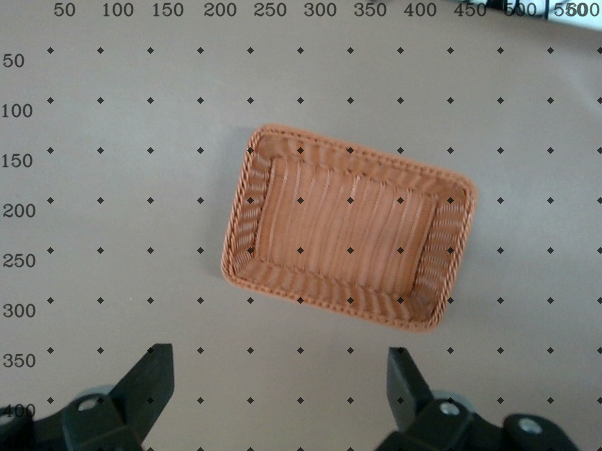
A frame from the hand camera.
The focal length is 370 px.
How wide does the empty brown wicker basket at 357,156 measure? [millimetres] Just about 241 millimetres.
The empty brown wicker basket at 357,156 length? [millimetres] That's around 341 millimetres.
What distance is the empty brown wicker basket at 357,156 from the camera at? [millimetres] 525 millimetres, roughly.
